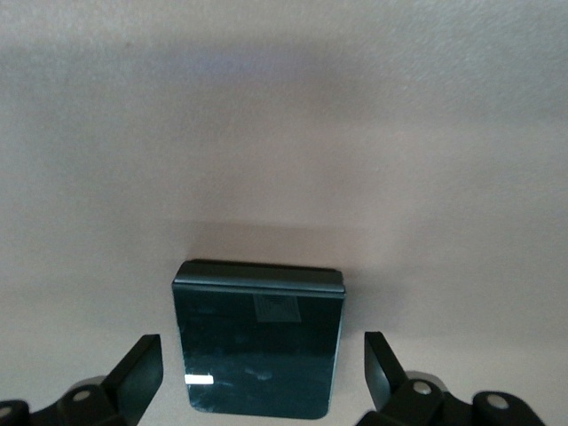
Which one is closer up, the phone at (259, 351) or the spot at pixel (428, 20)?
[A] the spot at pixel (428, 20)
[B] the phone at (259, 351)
A
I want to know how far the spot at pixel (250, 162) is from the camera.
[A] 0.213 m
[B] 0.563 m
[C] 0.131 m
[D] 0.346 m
C
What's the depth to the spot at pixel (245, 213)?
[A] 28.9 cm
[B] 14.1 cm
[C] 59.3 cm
B
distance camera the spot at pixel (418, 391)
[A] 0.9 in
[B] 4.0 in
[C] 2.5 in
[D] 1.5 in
B
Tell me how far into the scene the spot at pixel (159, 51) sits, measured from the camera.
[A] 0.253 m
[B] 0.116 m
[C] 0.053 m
B
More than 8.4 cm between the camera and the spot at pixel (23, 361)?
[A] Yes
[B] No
A
